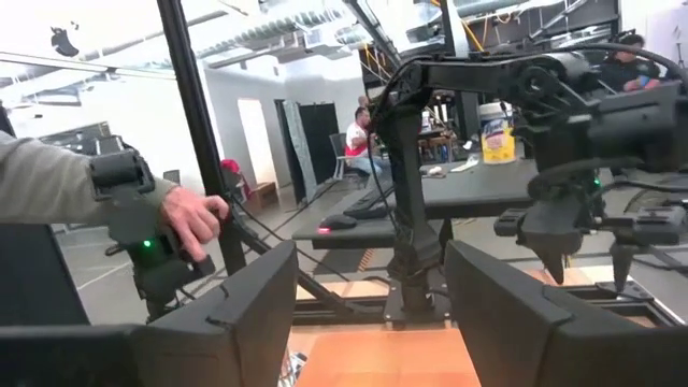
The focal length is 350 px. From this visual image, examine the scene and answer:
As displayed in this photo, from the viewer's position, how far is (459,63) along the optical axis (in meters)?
0.46

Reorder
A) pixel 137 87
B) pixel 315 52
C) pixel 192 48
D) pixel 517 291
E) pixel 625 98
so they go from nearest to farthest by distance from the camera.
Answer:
pixel 517 291 → pixel 625 98 → pixel 192 48 → pixel 137 87 → pixel 315 52

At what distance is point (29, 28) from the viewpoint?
12.154ft

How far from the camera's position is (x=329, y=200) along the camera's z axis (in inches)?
211.20

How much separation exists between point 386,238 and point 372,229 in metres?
0.06

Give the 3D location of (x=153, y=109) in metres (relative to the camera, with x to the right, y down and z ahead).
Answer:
(-2.791, -1.300, 5.146)

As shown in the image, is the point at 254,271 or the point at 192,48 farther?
the point at 192,48

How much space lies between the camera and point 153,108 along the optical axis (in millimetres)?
5147

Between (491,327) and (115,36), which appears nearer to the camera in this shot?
(491,327)

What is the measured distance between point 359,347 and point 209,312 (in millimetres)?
602

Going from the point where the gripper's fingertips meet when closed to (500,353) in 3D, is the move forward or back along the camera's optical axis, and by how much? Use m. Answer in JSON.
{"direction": "back", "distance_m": 0.033}

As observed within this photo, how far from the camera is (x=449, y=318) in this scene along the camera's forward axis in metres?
0.63

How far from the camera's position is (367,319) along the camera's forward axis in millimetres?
687

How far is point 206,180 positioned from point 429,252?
453 millimetres

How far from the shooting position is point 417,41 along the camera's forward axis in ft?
18.02

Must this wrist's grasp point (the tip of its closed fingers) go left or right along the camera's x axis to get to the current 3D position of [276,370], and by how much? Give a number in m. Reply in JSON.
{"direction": "left", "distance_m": 0.026}

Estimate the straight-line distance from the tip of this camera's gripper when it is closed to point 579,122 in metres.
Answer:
0.35

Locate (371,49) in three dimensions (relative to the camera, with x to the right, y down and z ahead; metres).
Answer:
(0.502, -2.356, 5.578)

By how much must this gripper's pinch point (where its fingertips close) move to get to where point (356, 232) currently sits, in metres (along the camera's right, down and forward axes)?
(0.038, 0.093, 0.952)

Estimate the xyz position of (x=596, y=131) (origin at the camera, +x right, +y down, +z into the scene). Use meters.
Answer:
(0.255, -0.064, 0.342)

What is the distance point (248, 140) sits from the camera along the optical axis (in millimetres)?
5610

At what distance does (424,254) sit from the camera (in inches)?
24.28

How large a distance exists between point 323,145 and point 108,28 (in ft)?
10.50

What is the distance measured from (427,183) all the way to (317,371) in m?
0.74

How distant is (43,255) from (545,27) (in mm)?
6389

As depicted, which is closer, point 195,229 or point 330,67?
point 195,229

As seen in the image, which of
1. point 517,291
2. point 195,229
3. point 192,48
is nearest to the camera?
point 517,291
